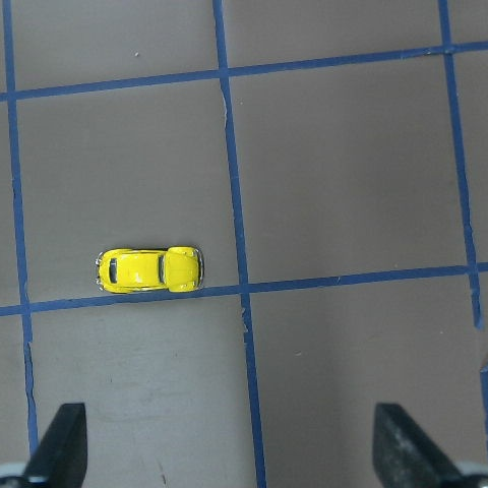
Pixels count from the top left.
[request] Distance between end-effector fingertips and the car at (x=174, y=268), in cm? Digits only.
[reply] 32.4
